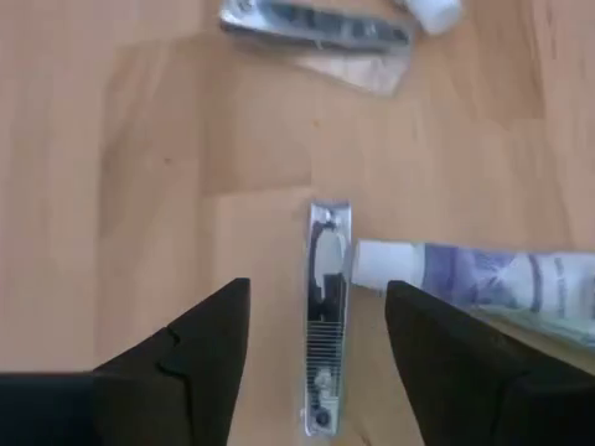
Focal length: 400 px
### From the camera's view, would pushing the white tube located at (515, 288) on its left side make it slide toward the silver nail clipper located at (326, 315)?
no

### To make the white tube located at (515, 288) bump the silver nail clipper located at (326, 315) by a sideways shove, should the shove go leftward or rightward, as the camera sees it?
leftward

